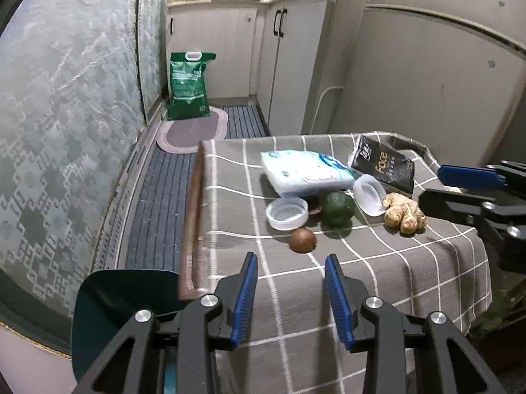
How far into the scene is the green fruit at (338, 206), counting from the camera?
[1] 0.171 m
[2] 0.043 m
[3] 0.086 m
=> 1
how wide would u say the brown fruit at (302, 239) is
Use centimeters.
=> 1.9 cm
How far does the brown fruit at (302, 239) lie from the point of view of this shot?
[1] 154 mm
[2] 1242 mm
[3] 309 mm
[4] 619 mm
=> 1
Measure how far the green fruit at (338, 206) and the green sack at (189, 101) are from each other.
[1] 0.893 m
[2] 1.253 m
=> 2
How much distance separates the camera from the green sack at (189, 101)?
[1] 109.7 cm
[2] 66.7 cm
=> 1
